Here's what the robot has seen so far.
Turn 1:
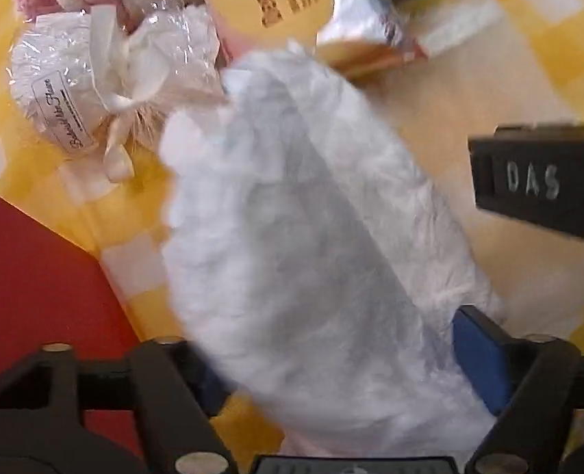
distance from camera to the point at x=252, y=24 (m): 0.19
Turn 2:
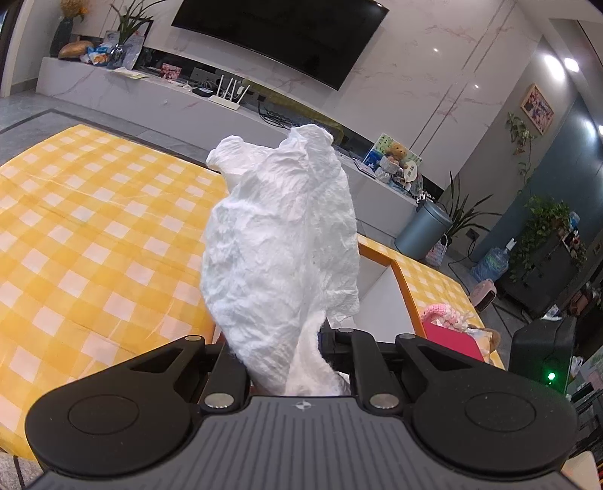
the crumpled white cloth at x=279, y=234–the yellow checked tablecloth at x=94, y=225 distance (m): 0.34
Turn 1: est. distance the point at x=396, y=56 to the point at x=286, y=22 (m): 0.05
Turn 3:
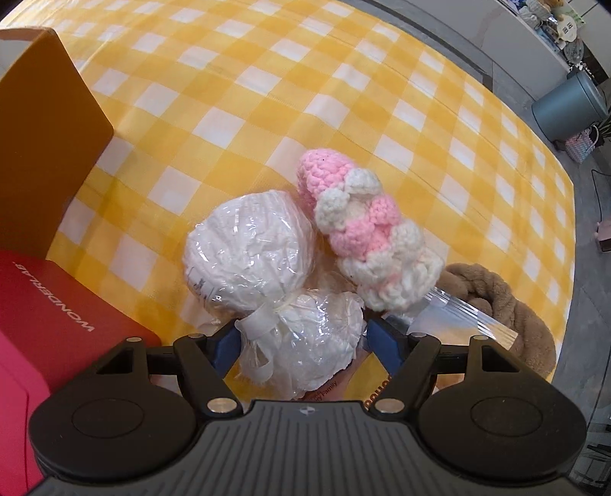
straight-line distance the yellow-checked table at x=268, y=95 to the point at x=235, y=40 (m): 0.11
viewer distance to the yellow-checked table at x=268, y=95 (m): 0.26
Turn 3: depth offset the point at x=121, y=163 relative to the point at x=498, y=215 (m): -0.05
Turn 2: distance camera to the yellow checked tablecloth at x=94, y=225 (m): 0.30
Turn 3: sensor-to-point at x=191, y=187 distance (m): 0.24
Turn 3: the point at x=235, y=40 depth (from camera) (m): 0.27
